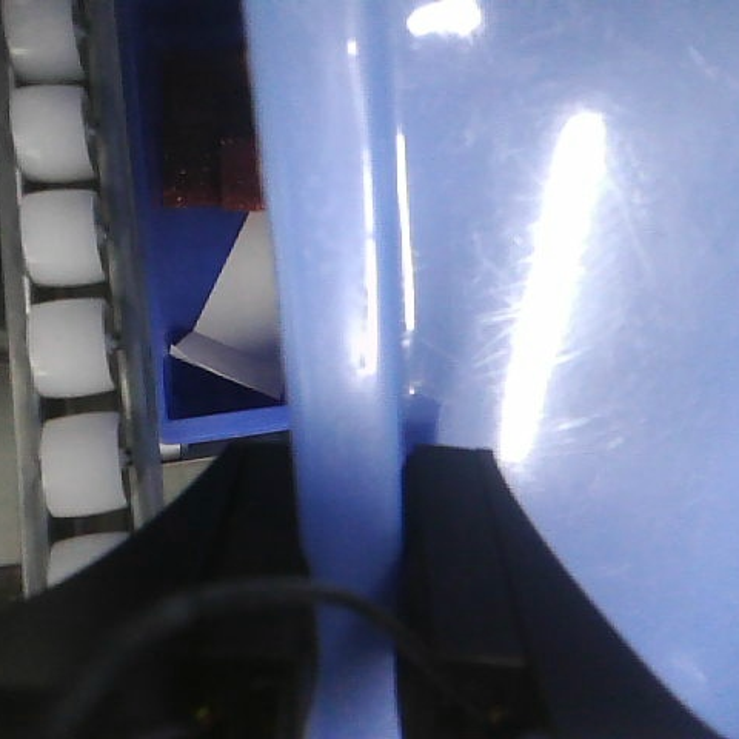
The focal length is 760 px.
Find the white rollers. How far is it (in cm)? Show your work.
Position in the image: (62, 341)
Opposite edges: (67, 301), (74, 397)
Size in pixels = √((74 - 67)² + (397 - 301)²) = 96 px
Real size ≈ 3.1 cm
Distance from the camera = focal length × real size / size in pixels = 760 × 3.1 / 96 = 24.5 cm
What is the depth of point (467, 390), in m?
0.135
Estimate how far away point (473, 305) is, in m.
0.132
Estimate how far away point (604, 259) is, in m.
0.139
